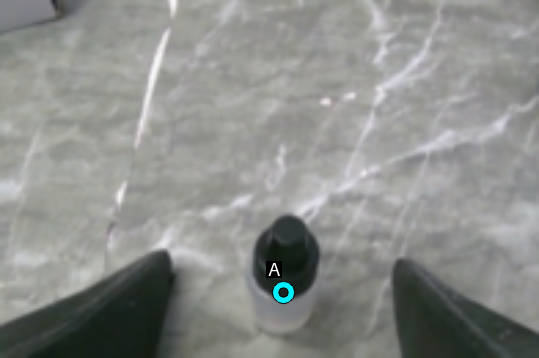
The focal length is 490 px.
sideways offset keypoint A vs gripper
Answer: 0.1 inches to the right
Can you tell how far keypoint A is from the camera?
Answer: 4.6 inches
